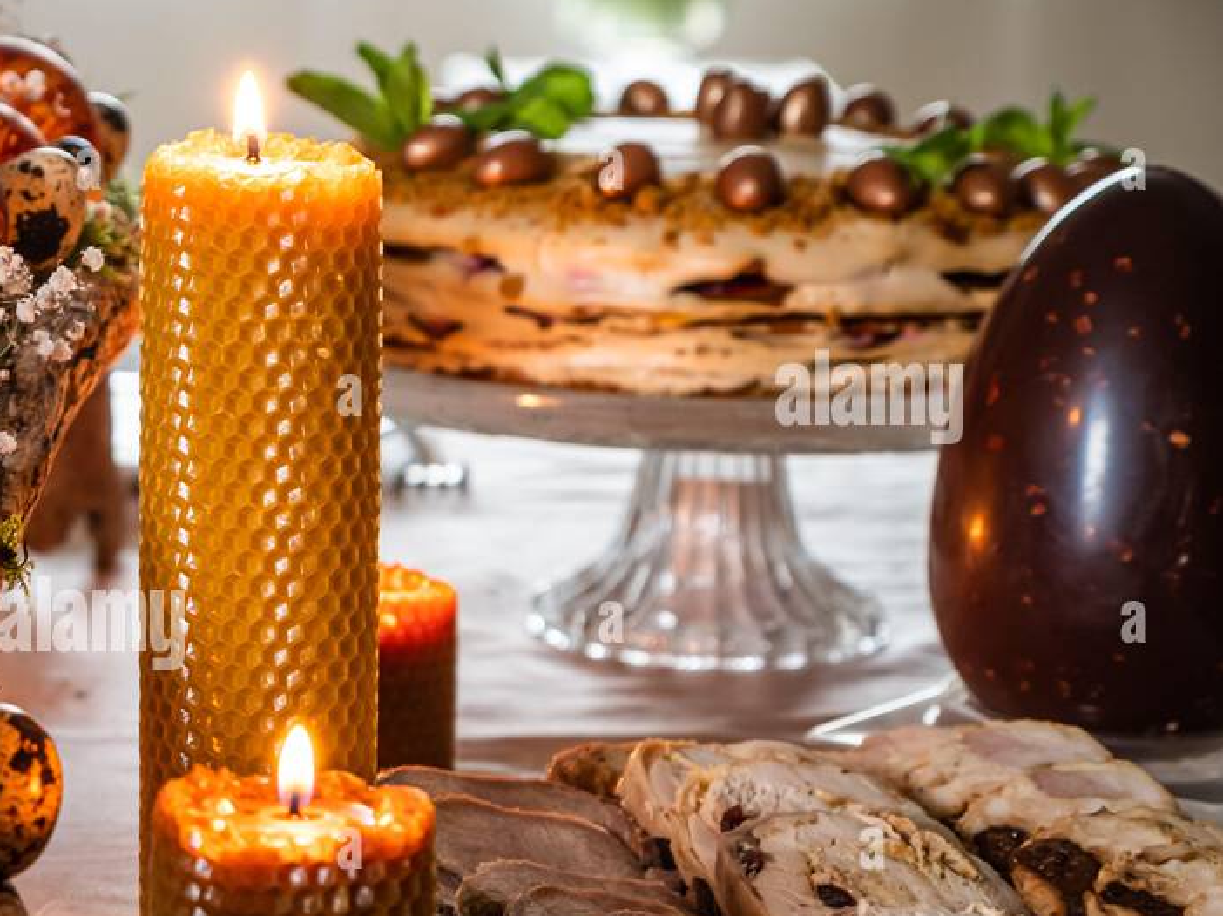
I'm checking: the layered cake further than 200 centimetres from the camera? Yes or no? No
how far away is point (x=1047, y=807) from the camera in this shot Somewhere near 106.0 centimetres.
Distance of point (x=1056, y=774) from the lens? Somewhere near 108.7 centimetres.
